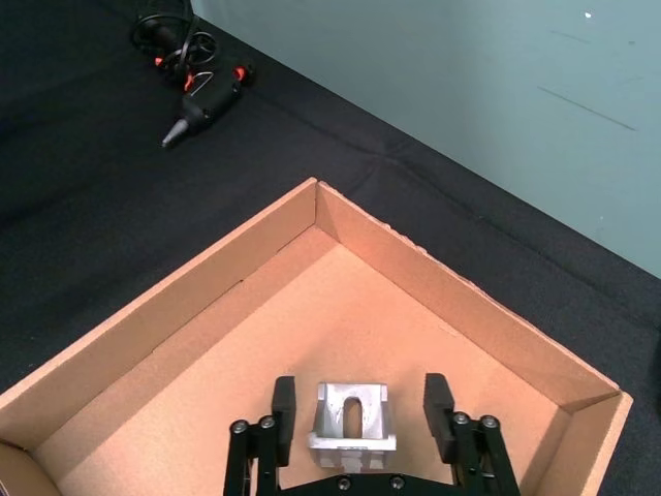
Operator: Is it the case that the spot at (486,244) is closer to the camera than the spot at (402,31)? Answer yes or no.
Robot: yes
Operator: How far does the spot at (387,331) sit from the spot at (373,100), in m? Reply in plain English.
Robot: It comes to 0.571 metres.
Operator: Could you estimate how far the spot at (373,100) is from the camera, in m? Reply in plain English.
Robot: That's 0.718 metres.
